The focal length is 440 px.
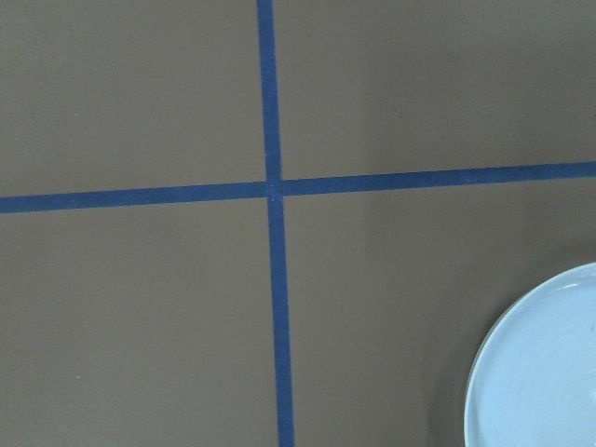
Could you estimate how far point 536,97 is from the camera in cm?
28.0

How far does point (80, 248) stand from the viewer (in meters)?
0.27

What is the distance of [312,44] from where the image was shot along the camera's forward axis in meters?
0.28

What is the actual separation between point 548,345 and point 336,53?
0.23 metres

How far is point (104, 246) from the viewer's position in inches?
10.82

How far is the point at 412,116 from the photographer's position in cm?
27.8

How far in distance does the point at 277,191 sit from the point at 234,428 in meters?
0.15

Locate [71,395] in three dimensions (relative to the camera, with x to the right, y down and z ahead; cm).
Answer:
(-14.1, 10.2, 27.4)

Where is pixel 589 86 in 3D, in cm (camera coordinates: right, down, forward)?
(18.7, -9.3, 28.0)

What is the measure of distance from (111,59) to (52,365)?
0.642 ft

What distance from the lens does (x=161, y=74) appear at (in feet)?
0.91

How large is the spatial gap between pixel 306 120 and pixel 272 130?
0.02m

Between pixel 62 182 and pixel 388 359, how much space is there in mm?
233

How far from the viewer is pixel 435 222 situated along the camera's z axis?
27.8 centimetres

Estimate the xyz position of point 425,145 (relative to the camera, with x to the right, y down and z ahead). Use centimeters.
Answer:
(8.1, -5.5, 27.8)

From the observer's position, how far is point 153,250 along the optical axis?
27.5cm

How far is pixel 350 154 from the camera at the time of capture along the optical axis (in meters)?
0.28

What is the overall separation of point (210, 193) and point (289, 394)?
13.6 cm
